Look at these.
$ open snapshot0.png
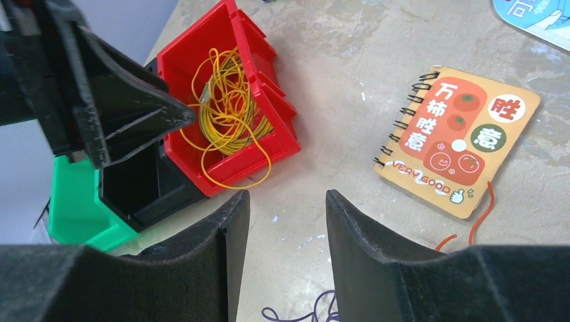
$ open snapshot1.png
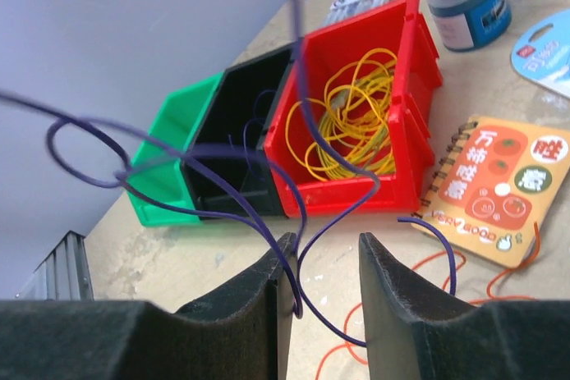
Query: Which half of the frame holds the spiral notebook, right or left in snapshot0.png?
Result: right
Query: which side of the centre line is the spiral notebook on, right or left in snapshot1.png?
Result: right
